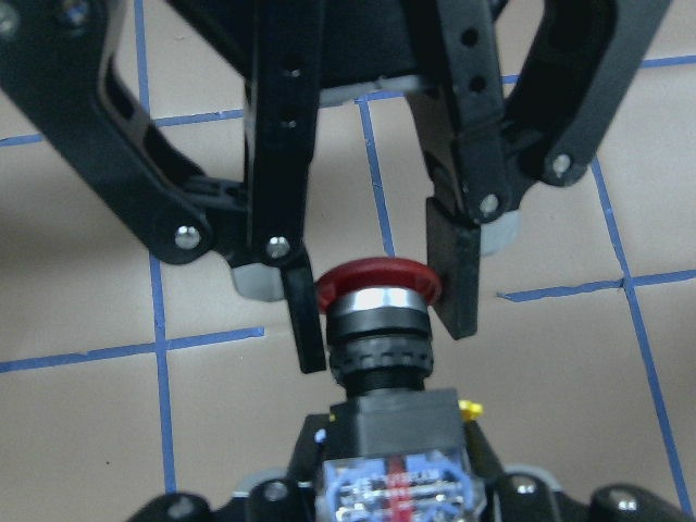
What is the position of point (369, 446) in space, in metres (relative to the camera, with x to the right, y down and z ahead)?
(0.004, 0.049, 0.131)

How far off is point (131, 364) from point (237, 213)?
1.442ft

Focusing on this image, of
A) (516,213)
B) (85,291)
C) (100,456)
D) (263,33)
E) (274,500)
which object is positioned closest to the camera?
(263,33)

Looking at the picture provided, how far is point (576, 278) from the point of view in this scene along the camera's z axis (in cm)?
51.9

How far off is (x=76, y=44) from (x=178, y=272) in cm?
45.0

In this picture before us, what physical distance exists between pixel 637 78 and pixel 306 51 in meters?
0.61

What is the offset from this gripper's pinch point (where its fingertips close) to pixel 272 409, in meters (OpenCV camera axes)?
(-0.090, 0.087, 0.326)

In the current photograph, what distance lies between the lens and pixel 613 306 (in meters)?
0.51

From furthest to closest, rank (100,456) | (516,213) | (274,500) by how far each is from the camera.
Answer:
(100,456), (516,213), (274,500)

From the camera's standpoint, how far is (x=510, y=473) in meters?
0.12

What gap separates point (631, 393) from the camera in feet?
1.62

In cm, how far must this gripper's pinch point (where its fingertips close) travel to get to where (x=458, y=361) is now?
35.4

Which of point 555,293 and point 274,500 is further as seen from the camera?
point 555,293

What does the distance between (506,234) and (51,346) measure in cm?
50.5

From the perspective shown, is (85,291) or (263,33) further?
(85,291)

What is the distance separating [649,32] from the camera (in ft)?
0.35

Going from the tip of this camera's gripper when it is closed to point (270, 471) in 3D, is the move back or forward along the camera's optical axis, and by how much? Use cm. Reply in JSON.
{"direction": "forward", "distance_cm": 31.4}

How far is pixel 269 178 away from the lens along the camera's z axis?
0.338 feet

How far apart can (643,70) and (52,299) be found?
69.0cm

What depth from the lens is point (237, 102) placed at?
0.56 meters

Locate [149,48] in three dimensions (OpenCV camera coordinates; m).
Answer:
(-0.233, -0.238, 0.571)

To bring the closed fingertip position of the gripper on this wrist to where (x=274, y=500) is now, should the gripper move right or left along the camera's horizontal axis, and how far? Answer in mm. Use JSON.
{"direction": "left", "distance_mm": 28}

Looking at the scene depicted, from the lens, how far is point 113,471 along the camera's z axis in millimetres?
470

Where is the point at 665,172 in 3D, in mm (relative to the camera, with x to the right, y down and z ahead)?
(340, -93, 548)

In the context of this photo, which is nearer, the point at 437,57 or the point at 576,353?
the point at 437,57

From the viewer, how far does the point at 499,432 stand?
1.588 feet

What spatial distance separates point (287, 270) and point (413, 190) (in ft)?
1.41
